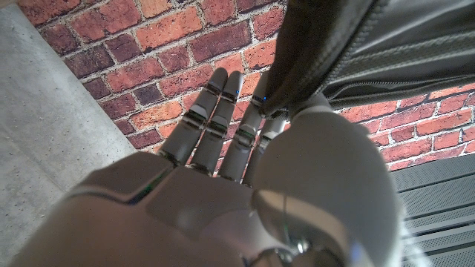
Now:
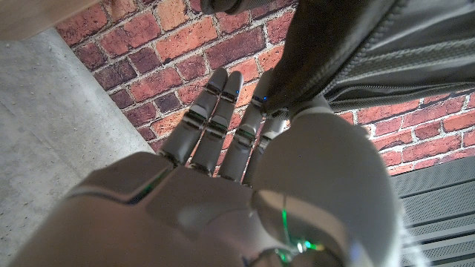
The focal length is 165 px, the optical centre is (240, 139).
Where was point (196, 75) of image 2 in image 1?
[179, 67]
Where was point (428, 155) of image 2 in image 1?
[402, 157]
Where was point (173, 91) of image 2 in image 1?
[154, 83]
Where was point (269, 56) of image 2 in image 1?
[254, 52]
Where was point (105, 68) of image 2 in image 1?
[77, 54]
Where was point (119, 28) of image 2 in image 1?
[94, 10]
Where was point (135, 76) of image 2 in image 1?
[112, 64]
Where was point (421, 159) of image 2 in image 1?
[396, 161]
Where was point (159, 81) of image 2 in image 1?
[139, 71]
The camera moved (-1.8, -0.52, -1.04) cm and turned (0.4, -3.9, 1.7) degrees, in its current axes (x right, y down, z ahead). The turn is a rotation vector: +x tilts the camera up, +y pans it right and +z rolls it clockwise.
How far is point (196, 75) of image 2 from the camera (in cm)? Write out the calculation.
Same point in image 1: (179, 67)
Lens distortion: small, but non-square pixels can throw off triangulation
Depth ≈ 55.2 cm
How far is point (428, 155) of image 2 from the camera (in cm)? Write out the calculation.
Same point in image 1: (402, 157)
Lens distortion: small
Without the rotation = (402, 157) rotated by (-0.4, 3.9, -1.7) degrees = (426, 154)
Disparity in x = 426 - 428 = -2 px, too small to triangulate
Depth ≈ 62.8 cm
